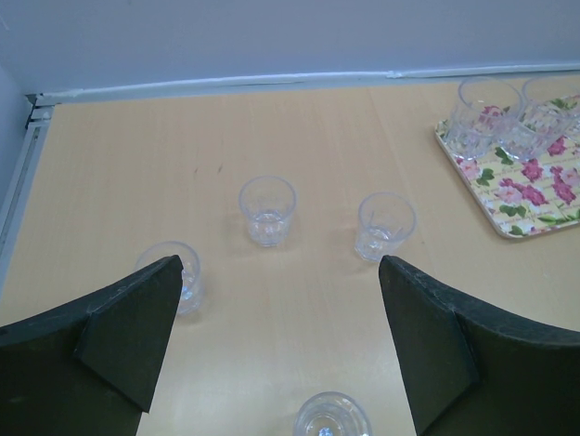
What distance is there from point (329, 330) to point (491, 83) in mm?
402

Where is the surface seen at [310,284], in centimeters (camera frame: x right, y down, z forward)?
(2.4, 7.8, 42.4)

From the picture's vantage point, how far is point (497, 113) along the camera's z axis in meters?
0.50

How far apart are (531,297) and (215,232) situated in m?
0.39

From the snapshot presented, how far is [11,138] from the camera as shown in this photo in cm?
54.3

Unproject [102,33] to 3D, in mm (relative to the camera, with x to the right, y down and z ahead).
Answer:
(-274, -268, 532)

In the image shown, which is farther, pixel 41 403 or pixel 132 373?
pixel 132 373

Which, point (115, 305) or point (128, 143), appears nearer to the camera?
point (115, 305)

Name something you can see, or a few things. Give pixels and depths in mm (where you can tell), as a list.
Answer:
- mid tumbler (385, 227): 450 mm
- half-hidden tumbler (164, 253)

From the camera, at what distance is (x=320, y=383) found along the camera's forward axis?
1.207 feet

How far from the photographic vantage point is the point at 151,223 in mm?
462

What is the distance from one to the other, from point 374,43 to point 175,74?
33.3 centimetres

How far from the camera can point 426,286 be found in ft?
0.34

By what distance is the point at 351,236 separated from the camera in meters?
0.46

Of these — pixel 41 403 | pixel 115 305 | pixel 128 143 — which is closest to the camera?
pixel 41 403

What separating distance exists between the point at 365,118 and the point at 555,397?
1.835 feet

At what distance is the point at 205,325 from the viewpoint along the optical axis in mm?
396

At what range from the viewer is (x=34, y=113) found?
1.906ft
